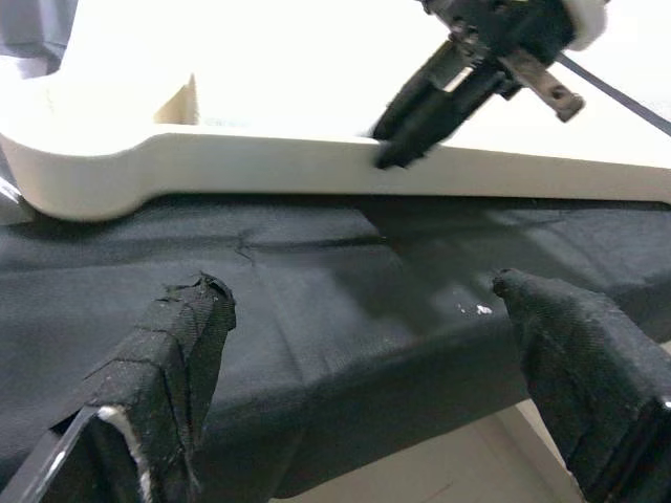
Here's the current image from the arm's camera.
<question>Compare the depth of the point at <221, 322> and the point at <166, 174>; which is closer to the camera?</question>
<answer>the point at <221, 322></answer>
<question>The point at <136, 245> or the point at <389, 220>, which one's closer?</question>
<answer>the point at <136, 245></answer>
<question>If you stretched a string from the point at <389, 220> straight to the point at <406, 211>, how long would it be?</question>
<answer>16 mm</answer>
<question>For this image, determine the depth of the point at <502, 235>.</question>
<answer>260 mm</answer>
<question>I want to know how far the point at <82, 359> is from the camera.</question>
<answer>135 mm</answer>
